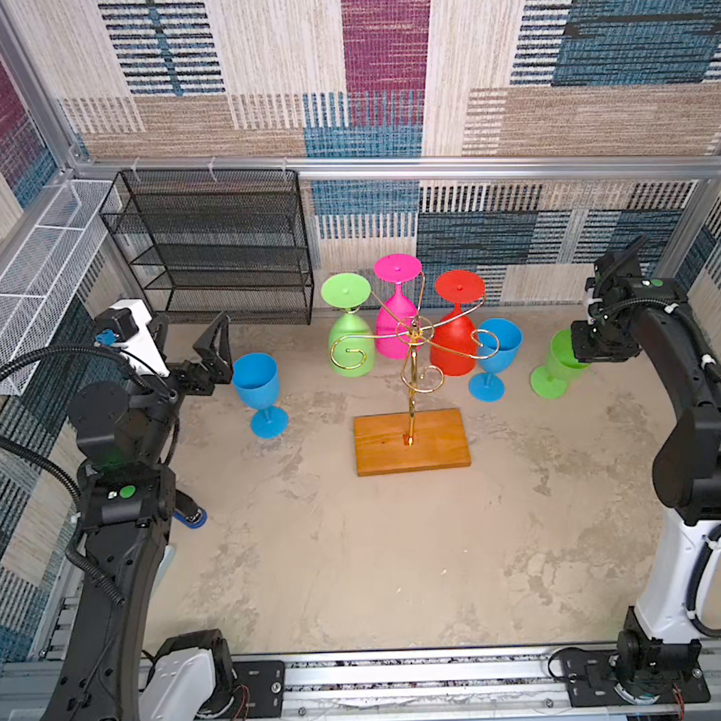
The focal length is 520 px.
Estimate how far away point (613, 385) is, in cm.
107.2
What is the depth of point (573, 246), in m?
1.142
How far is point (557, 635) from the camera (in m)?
0.796
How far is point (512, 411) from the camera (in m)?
1.042
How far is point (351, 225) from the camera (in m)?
1.092
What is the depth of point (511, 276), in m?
1.209
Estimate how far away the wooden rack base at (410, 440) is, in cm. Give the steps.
Real size ≈ 22.0 cm
Opposite edges: (353, 446), (466, 435)
Apparent size = sqrt((466 - 353)^2 + (446 - 435)^2) = 114 px
Depth = focal length * real size / apparent size = 520 * 22.0 / 114 = 100.4 cm
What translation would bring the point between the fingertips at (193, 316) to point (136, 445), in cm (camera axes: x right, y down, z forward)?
-1.0, 14.7, -13.6
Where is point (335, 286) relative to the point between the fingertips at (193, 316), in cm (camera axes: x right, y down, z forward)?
17.8, -5.8, 11.7
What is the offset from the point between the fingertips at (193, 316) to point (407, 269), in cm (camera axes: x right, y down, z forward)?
28.9, -8.6, 13.3
